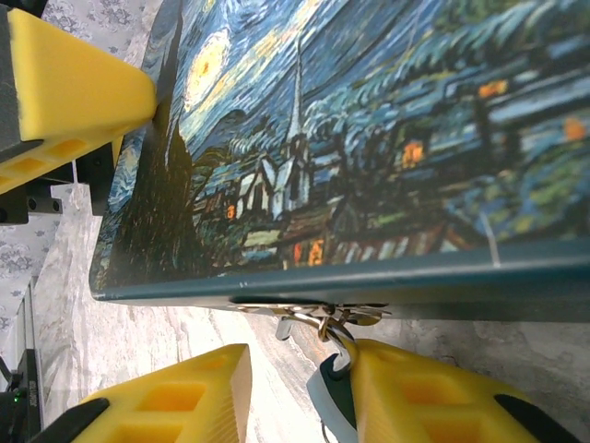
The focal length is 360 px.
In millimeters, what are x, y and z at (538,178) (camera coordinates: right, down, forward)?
(20, -4, 30)

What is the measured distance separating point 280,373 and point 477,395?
3.87 inches

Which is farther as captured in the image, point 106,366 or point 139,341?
point 106,366

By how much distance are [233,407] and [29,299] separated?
2.256 feet

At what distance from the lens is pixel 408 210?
1.50 inches

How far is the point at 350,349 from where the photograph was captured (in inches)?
3.35

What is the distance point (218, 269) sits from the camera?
63 millimetres

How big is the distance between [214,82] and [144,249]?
0.148 ft

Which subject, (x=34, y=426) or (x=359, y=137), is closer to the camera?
(x=359, y=137)

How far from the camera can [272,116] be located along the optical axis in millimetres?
63

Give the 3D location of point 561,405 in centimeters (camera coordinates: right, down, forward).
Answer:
(6.1, 4.2, 8.2)

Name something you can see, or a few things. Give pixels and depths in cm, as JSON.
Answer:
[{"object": "tiny padlock", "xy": [335, 399], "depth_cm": 9.0}]

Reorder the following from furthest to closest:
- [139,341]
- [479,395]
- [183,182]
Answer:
[139,341] → [183,182] → [479,395]

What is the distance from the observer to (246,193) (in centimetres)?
6.2

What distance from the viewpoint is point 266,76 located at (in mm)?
69

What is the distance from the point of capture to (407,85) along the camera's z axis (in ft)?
0.14

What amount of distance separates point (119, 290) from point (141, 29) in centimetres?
58.7

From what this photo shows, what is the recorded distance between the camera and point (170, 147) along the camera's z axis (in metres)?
0.10
